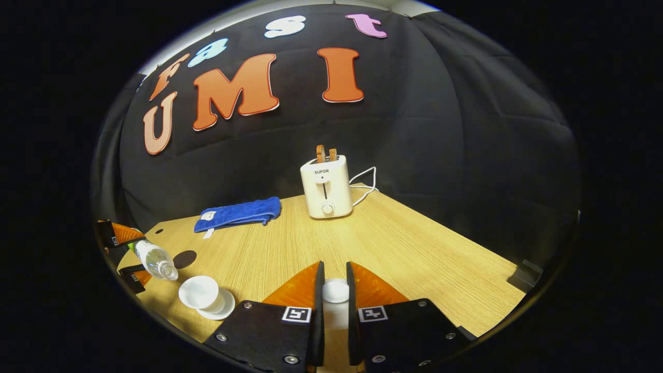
> Of the wooden table seen at <414, 248> and the folded blue towel seen at <238, 213>, which has the smaller depth?
The wooden table, I think.
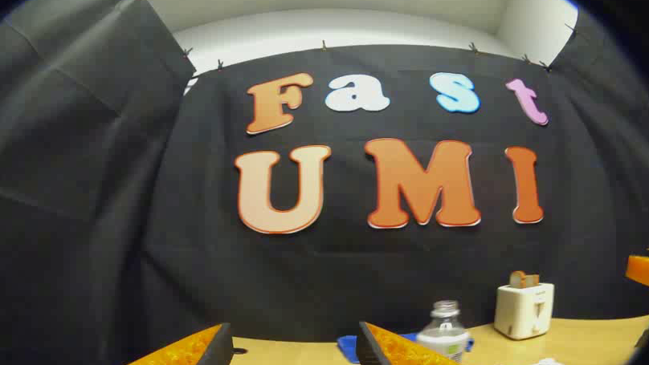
> Of pixel <328, 116> and pixel <463, 295>, which has the smaller depth?
Pixel <463, 295>, I think.
